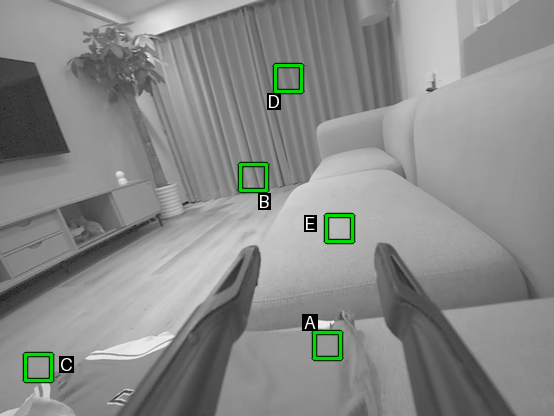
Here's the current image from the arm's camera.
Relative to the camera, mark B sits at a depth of 3859 millimeters.
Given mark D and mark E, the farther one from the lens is mark D.
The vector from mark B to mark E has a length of 3219 millimeters.
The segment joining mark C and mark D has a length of 3518 millimeters.
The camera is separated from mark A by 302 millimeters.
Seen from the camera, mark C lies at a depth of 448 millimeters.
